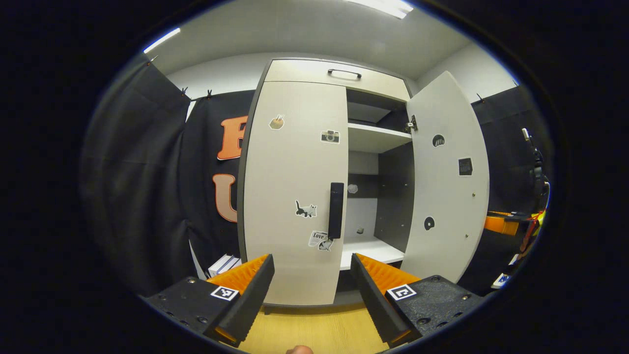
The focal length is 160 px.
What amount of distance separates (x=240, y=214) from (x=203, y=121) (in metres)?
0.854

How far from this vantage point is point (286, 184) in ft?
1.176

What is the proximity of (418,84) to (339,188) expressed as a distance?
2.565m

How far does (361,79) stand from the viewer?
1.348ft

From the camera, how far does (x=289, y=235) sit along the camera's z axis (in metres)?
0.353

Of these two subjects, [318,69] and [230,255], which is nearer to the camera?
[318,69]

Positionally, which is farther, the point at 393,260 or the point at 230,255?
the point at 230,255

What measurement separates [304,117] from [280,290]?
55.6cm

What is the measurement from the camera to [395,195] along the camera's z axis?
1.718ft

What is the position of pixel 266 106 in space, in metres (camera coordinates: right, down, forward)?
(-0.127, -0.222, 0.367)

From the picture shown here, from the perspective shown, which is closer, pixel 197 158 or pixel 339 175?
pixel 339 175

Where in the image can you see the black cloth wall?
(137, 196)

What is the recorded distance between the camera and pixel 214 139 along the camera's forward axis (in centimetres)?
77.4

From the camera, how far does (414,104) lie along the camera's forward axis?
372mm

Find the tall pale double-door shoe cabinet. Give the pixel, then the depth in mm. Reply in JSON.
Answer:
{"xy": [314, 74], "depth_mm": 396}

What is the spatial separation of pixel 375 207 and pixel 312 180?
1.488 ft

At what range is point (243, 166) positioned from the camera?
13.66 inches

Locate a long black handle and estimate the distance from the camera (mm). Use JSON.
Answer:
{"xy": [335, 210], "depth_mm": 334}

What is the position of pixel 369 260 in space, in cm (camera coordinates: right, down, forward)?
(5.2, 8.5, 12.2)

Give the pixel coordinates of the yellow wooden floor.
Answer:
[314, 329]

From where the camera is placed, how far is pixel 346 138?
14.99 inches
